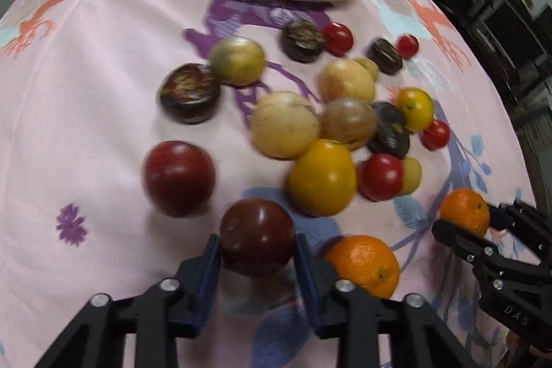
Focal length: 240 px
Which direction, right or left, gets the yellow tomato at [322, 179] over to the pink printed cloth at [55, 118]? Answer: Left.
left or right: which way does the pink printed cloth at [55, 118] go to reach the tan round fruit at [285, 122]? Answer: Right.
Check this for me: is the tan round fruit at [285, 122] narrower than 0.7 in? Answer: No.
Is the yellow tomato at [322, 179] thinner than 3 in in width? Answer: Yes.
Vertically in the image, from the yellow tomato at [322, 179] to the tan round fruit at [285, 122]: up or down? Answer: Up.
